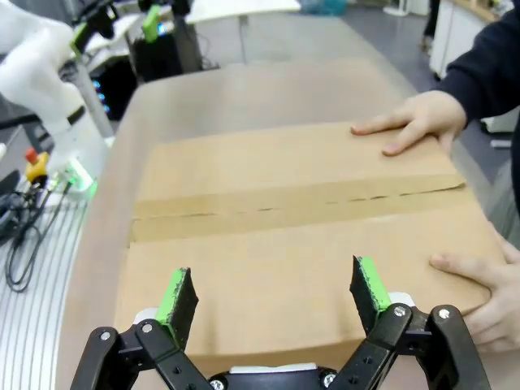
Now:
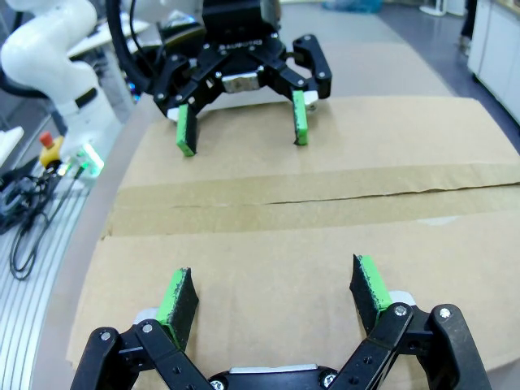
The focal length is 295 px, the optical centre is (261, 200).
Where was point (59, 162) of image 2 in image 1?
[46, 177]
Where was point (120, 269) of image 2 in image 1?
[151, 267]
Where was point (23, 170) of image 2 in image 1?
[7, 185]
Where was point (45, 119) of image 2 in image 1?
[16, 131]
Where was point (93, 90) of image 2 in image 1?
[82, 108]
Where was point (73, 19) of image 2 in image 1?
[60, 41]
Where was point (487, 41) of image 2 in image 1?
[448, 41]
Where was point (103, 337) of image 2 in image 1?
on the gripper
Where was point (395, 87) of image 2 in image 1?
[356, 100]
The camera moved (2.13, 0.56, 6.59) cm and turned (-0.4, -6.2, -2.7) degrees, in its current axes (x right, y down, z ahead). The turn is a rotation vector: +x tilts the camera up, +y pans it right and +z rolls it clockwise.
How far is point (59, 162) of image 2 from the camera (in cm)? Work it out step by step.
In image 1: (46, 177)
Lens distortion: too large to triangulate
Depth by eye ~ 66.2 cm
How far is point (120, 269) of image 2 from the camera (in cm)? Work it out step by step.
In image 1: (151, 267)
Lens distortion: too large to triangulate
Depth by eye ~ 16.7 cm
